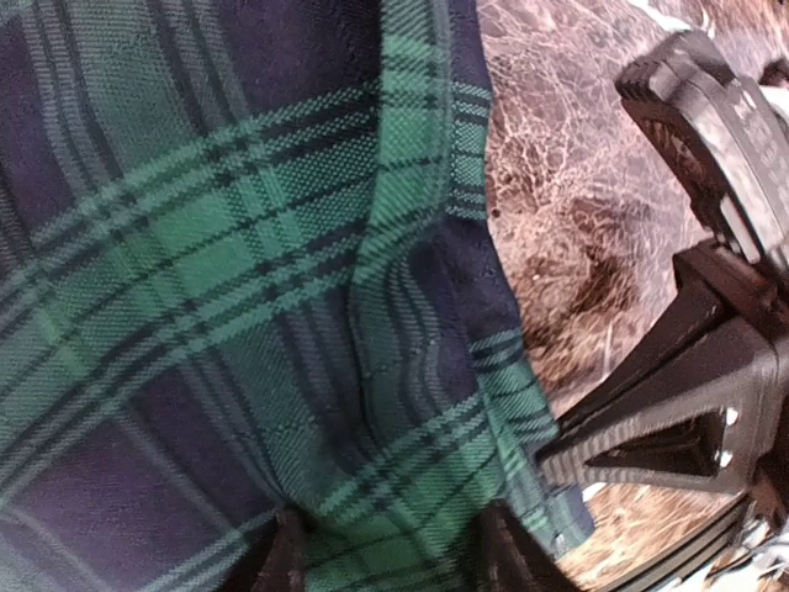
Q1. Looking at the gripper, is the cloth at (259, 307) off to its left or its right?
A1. For the cloth at (259, 307), it's left.

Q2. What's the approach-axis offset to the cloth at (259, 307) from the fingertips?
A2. About 1.2 centimeters along the axis.

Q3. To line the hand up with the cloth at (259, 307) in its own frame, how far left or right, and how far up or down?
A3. It's 2.7 centimeters left and 5.2 centimeters up.

